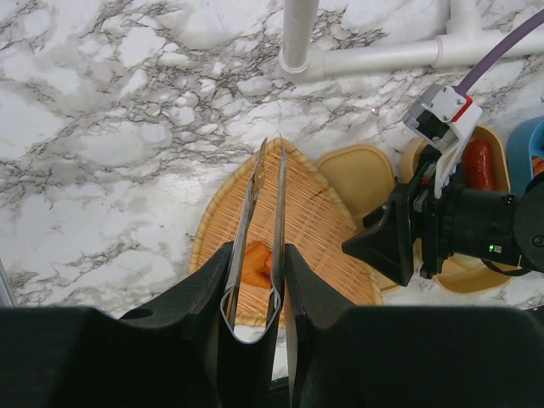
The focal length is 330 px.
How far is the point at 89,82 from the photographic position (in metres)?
0.40

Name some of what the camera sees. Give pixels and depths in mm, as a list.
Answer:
- red sausage (478, 164): 372 mm
- woven tray (323, 222): 398 mm

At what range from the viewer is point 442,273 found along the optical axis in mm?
409

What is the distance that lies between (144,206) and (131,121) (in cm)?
10.6

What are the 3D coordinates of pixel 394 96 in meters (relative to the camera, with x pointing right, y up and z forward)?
(0.143, 0.133, 0.395)

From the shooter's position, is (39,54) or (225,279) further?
(39,54)

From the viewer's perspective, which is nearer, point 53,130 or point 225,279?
point 225,279

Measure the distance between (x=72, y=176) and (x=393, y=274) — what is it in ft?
1.29

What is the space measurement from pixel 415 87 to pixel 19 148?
49.2 cm

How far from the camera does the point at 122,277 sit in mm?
429

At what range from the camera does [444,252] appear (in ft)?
0.92

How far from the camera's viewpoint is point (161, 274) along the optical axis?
0.43 metres

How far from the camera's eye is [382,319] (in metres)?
0.03

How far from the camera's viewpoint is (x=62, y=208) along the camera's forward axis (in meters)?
0.42

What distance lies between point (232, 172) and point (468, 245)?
0.867ft

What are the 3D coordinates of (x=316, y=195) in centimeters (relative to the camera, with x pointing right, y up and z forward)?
(4.8, 1.5, 38.6)

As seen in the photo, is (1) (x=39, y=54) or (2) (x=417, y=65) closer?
(2) (x=417, y=65)

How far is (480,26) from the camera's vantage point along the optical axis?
357 millimetres
